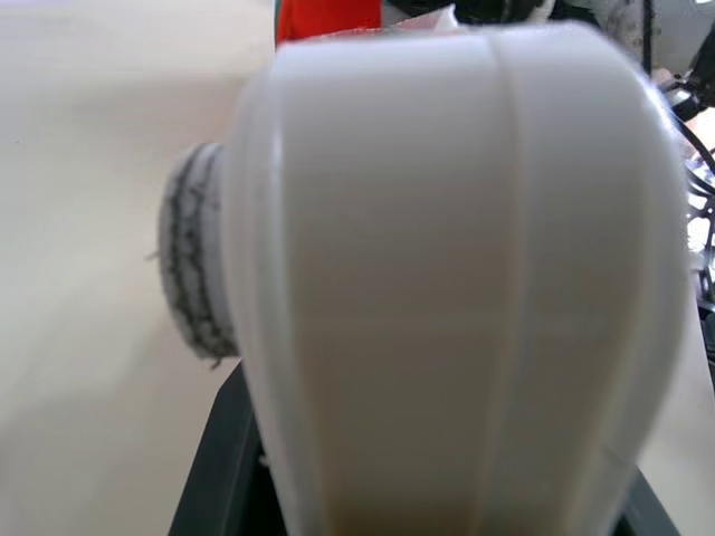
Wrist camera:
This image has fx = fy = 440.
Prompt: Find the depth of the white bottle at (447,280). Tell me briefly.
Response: The white bottle at (447,280) is at a depth of 2.1 in.

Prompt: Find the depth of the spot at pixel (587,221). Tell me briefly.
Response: The spot at pixel (587,221) is at a depth of 2.1 in.

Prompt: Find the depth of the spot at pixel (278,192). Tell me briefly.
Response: The spot at pixel (278,192) is at a depth of 2.1 in.

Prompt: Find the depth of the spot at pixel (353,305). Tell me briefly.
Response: The spot at pixel (353,305) is at a depth of 2.2 in.

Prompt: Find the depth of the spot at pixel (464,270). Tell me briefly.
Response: The spot at pixel (464,270) is at a depth of 2.1 in.

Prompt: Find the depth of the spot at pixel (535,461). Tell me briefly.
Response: The spot at pixel (535,461) is at a depth of 2.4 in.

